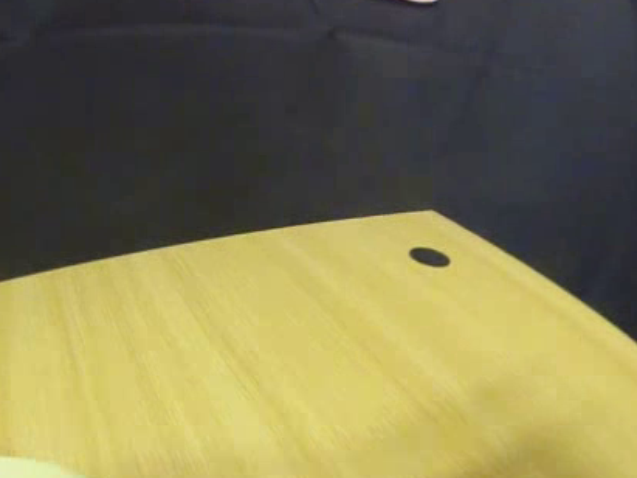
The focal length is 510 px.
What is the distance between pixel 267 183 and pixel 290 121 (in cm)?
9.2

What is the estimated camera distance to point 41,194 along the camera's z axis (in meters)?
0.464

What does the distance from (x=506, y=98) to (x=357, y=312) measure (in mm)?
488

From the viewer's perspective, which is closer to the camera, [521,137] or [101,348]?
[101,348]

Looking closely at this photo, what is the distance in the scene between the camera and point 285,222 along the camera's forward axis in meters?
0.646

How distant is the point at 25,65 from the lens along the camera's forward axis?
39.0 centimetres

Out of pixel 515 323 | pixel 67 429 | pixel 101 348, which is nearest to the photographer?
pixel 67 429

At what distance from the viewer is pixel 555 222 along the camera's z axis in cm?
90.7

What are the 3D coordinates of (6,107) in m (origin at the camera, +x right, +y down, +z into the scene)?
(-0.277, -0.164, 0.400)

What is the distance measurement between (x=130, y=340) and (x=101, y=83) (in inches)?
11.37

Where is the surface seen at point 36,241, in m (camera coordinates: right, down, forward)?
(-0.304, -0.010, 0.486)

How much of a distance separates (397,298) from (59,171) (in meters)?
0.373

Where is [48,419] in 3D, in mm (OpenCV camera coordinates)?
(-191, 143, 293)

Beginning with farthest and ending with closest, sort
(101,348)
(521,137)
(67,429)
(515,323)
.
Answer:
(521,137) > (515,323) > (101,348) > (67,429)

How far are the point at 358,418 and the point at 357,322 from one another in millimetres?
131

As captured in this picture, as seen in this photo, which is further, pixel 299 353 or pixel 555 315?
pixel 555 315

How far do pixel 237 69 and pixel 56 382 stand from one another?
39.9cm

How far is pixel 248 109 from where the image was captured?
1.762 ft

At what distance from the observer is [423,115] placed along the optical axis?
2.139 ft

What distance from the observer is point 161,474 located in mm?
263

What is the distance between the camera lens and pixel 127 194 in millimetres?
519

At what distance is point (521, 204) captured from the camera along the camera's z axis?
2.724 ft
